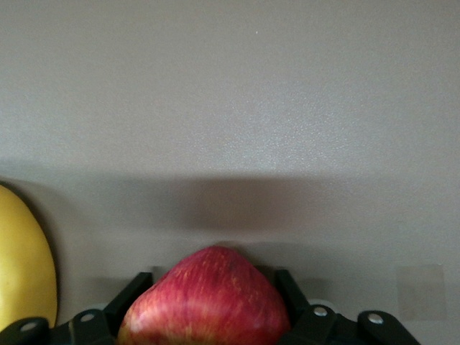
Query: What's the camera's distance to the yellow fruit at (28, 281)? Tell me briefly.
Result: From where the picture was taken, the yellow fruit at (28, 281) is about 14.1 cm away.
